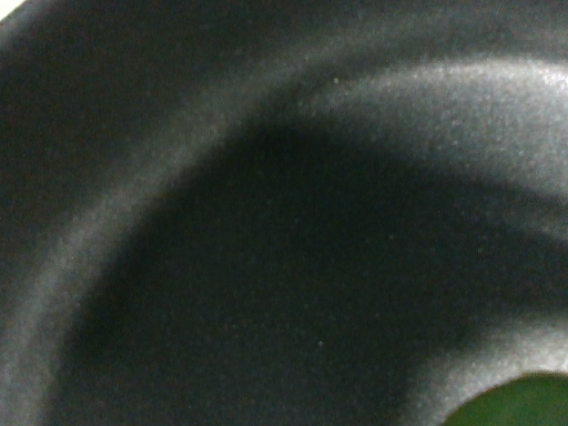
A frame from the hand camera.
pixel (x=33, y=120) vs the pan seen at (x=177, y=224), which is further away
Looking at pixel (x=33, y=120) and the pan seen at (x=177, y=224), the one further back is the pan seen at (x=177, y=224).
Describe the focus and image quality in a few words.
Blurry, dim and grainy.
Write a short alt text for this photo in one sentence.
A close-up of the inside of a dark, rounded pan-like container with part of a green object at the lower right.
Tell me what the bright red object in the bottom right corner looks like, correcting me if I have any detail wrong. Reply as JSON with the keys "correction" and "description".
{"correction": "The object in the bottom right corner is green, not red.", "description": "A smooth green object with a curved edge, only partly in view."}
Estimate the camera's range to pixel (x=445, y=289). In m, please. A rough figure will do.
The camera sees pixel (x=445, y=289) at a depth of 0.11 m.
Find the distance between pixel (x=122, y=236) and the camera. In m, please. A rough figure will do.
Relative to the camera, pixel (x=122, y=236) sits at a depth of 0.10 m.
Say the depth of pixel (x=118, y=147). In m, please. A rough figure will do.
Relative to the camera, pixel (x=118, y=147) sits at a depth of 0.10 m.
